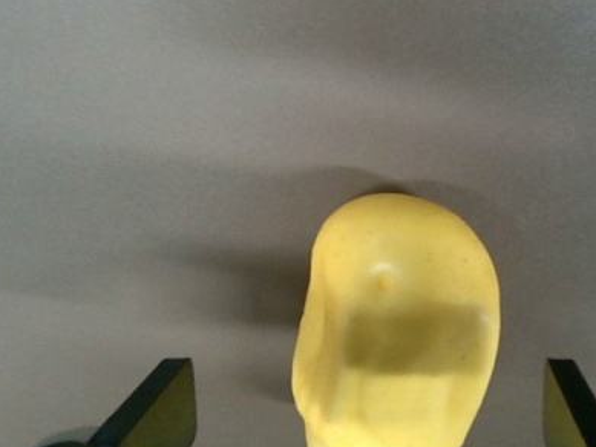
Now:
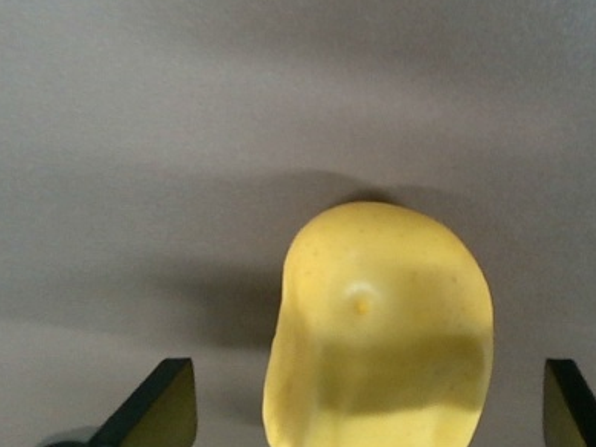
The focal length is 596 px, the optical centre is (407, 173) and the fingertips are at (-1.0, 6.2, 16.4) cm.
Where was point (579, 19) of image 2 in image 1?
[576, 30]
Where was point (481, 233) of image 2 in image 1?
[489, 223]
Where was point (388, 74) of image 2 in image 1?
[405, 79]
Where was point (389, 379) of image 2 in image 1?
[408, 347]
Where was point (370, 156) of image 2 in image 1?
[388, 153]
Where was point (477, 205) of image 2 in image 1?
[484, 198]
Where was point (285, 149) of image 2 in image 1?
[312, 146]
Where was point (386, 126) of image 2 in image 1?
[404, 126]
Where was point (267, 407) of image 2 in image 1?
[296, 375]
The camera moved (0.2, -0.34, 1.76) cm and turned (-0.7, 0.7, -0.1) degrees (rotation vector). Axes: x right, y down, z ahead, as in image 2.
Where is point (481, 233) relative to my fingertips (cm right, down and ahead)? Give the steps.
In image 1: (489, 223)
Lens distortion: small
With the camera's turn undone = (489, 223) rotated by (0.7, -0.7, 0.1) degrees = (481, 216)
Disparity in y = 216 − 233 = -17 px
Pixels from centre = 216 − 173 = 43 px
Depth = (focal length × move down − pixels from centre × move ahead) ÷ disparity = (596 × (-0.34) − 43 × 1.76) ÷ (-17) = (-202.64 − 75.68) ÷ (-17) = -278.32 ÷ (-17) = 16.4 cm
Right of the camera = (x − centre x) × depth ÷ focal length = (481 − 407) × 16.4 ÷ 596 = 2.0 cm
Down from the camera = (y − centre y) × depth ÷ focal length = (233 − 173) × 16.4 ÷ 596 = 1.7 cm
From the fingertips = (right, down, depth) − fingertips = (2.0, 1.7, 16.4) − (-1.0, 6.2, 16.4) = (3.0, -4.5, 0.0) cm
Between the fingers? no
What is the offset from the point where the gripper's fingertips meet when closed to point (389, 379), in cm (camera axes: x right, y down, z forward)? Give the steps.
In image 1: (408, 347)
Lens distortion: small
With the camera's turn undone = (408, 347) rotated by (0.7, -0.7, 0.1) degrees = (400, 339)
Disparity in y = 339 − 379 = -40 px
Pixels from centre = 339 − 173 = 166 px
Depth = (focal length × move down − pixels from centre × move ahead) ÷ disparity = (596 × (-0.34) − 166 × 1.76) ÷ (-40) = (-202.64 − 292.16) ÷ (-40) = -494.8 ÷ (-40) = 12.4 cm
Right of the camera = (x − centre x) × depth ÷ focal length = (389 − 407) × 12.4 ÷ 596 = -0.4 cm
Down from the camera = (y − centre y) × depth ÷ focal length = (379 − 173) × 12.4 ÷ 596 = 4.3 cm
From the fingertips = (right, down, depth) − fingertips = (-0.4, 4.3, 12.4) − (-1.0, 6.2, 16.4) = (0.6, -1.9, -4.0) cm
Between the fingers? no
